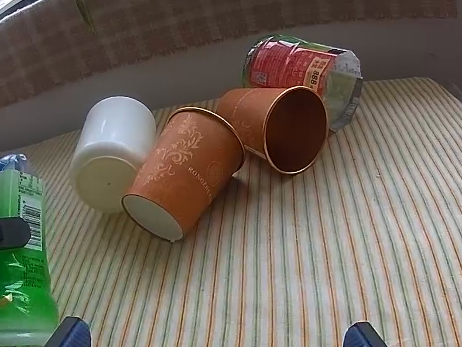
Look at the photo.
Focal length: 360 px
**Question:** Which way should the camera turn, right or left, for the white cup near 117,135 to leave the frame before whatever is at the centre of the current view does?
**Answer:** right

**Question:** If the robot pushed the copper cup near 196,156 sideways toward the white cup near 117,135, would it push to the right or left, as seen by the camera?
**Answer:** left

